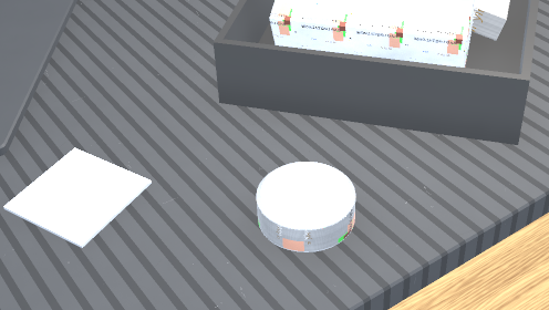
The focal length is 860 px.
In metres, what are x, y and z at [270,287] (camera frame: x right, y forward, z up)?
(-0.003, 0.701, -0.108)

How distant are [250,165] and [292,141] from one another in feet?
0.175

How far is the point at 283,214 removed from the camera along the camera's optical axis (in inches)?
28.17

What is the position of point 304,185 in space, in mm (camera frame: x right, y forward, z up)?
(26, 742, -26)

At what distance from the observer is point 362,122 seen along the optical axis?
2.822 ft

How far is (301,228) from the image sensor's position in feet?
2.320

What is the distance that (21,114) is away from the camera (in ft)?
2.898

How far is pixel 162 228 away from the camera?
2.485ft

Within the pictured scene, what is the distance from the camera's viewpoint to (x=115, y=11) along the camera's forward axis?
3.448 feet

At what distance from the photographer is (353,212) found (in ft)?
2.403

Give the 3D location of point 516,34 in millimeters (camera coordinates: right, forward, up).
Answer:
(268, 965, 133)

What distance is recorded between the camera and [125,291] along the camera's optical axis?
703 mm

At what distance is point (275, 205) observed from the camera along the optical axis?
0.724 meters
